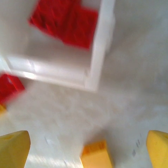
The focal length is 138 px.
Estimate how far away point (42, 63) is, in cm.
14.8
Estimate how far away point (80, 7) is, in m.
0.164
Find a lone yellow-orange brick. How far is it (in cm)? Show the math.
Pixel: (96, 155)
Edges: (81, 159), (108, 153)
Span in pixels = √((108 − 81)² + (159 − 153)²) = 28 px
True span ≈ 3.1 cm
Distance = focal length × true span / span in pixels = 138 × 3.1 / 28 = 15.3 cm
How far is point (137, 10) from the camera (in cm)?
18.4
